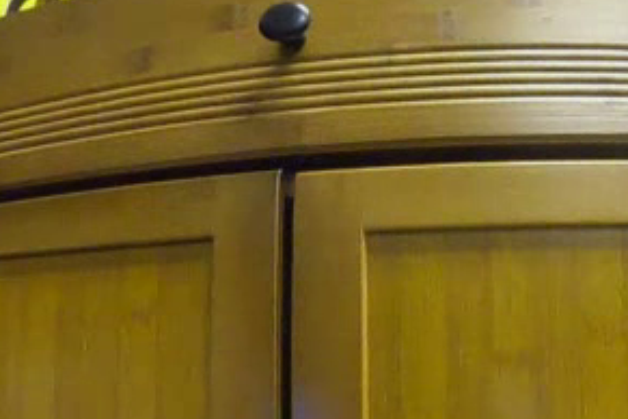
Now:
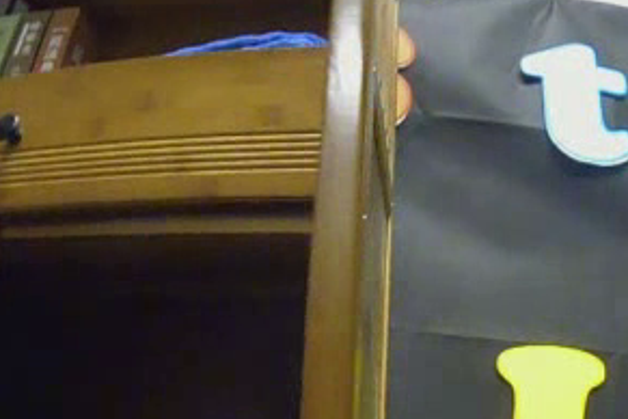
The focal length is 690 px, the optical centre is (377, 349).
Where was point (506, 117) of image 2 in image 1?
out of view
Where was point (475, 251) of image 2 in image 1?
out of view
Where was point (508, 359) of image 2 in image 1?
out of view
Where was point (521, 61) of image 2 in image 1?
out of view
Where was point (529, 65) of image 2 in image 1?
out of view
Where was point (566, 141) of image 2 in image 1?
out of view
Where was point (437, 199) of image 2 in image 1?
out of view
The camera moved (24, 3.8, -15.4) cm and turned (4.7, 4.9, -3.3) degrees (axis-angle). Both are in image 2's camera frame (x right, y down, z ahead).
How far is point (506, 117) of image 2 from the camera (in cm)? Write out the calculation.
Same point in image 1: out of view, so can't triangulate
Depth ≈ 109.4 cm
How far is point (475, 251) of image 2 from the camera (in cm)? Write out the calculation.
Same point in image 1: out of view, so can't triangulate
Depth ≈ 104.5 cm
